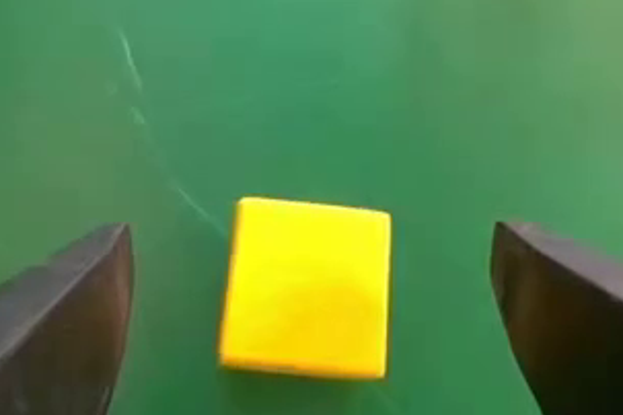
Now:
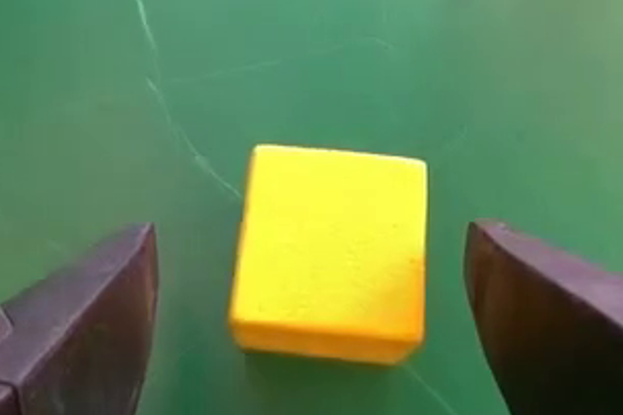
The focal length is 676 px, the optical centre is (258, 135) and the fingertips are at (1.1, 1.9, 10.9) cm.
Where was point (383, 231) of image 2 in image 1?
[352, 277]
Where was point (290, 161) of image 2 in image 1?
[273, 213]
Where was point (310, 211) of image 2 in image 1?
[289, 260]
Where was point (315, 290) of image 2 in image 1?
[293, 333]
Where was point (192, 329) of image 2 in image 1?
[174, 361]
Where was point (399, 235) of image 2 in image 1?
[366, 281]
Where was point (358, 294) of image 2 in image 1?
[330, 334]
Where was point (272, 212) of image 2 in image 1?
[255, 261]
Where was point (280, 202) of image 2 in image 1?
[262, 252]
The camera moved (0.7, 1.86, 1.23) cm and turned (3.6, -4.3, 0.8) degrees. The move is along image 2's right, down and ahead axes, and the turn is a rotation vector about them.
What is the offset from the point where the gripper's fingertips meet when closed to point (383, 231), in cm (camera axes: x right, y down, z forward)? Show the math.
In image 1: (352, 277)
Lens distortion: small
Corrected for the turn = (352, 277) rotated by (-3.6, 4.3, -0.8) degrees = (409, 323)
Parallax in y = 323 - 231 = 92 px
Pixels from centre = 323 - 135 = 188 px
Depth = (focal length * move down - pixels from centre * move ahead) / parallax = (676 * 1.86 - 188 * 1.23) / 92 = (1257.36 - 231.24) / 92 = 1026.12 / 92 = 11.2 cm
Right of the camera = (x - centre x) * depth / focal length = (383 - 258) * 11.2 / 676 = 2.1 cm
Down from the camera = (y - centre y) * depth / focal length = (231 - 135) * 11.2 / 676 = 1.6 cm
From the fingertips = (right, down, depth) - fingertips = (2.1, 1.6, 11.2) - (1.1, 1.9, 10.9) = (1.0, -0.3, 0.3) cm
Would closing now pinch that exact spot? yes
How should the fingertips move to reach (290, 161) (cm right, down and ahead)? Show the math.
In image 1: (273, 213)
Lens distortion: small
Corrected for the turn = (273, 213) rotated by (-3.6, 4.3, -0.8) degrees = (326, 256)
Parallax in y = 256 - 161 = 95 px
Pixels from centre = 256 - 135 = 121 px
Depth = (focal length * move down - pixels from centre * move ahead) / parallax = (676 * 1.86 - 121 * 1.23) / 95 = (1257.36 - 148.83) / 95 = 1108.53 / 95 = 11.7 cm
Right of the camera = (x - centre x) * depth / focal length = (290 - 258) * 11.7 / 676 = 0.6 cm
Down from the camera = (y - centre y) * depth / focal length = (161 - 135) * 11.7 / 676 = 0.4 cm
From the fingertips = (right, down, depth) - fingertips = (0.6, 0.4, 11.7) - (1.1, 1.9, 10.9) = (-0.5, -1.5, 0.8) cm
Would closing now pinch that exact spot? maybe
